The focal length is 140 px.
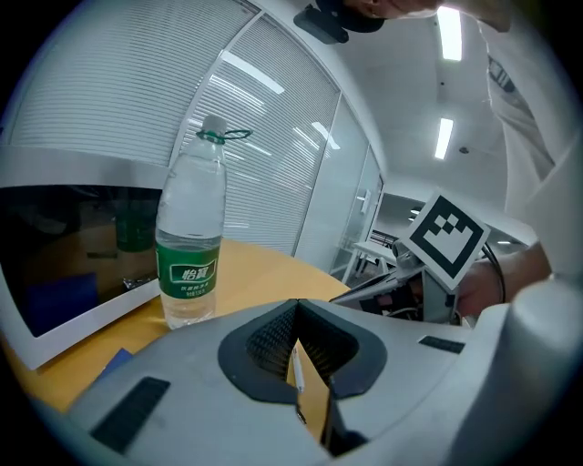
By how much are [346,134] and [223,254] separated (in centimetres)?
183.9

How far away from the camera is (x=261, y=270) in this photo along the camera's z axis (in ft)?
1.52

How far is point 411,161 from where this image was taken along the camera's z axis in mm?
2425

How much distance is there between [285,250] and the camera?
126.3 centimetres

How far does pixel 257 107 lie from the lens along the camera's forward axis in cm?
66.6

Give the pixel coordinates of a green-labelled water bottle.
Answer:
(192, 247)

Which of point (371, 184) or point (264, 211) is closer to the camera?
point (264, 211)

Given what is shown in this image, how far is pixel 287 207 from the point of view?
1119mm

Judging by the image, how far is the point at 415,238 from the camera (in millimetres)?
92

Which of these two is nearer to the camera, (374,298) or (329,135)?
(374,298)

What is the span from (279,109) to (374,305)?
3.771ft

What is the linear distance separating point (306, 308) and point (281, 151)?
104.2 centimetres

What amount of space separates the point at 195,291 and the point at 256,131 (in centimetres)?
92.0

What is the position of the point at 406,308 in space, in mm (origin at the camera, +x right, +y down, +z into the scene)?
(110, 76, 102)

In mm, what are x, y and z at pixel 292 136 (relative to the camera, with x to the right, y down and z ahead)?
(-12, -731, 930)

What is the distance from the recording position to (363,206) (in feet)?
8.26

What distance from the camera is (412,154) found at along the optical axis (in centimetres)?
222.8

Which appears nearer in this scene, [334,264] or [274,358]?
[274,358]
